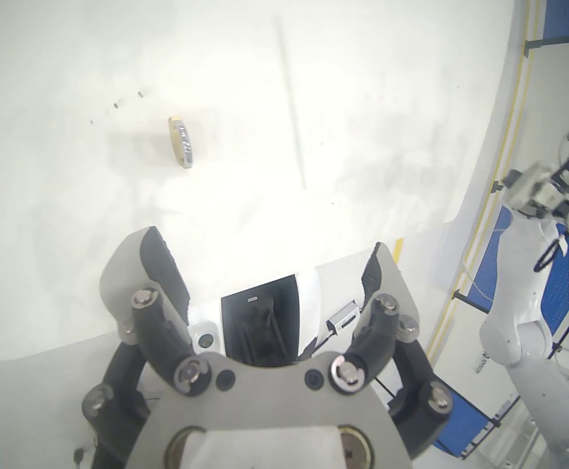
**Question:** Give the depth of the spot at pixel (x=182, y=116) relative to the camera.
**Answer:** 20.6 centimetres

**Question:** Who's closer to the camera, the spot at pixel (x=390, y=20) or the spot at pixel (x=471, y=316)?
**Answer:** The spot at pixel (x=390, y=20)

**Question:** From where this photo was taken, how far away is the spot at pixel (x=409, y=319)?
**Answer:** 8.5 centimetres

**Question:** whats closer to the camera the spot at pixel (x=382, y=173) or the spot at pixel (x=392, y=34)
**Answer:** The spot at pixel (x=392, y=34)

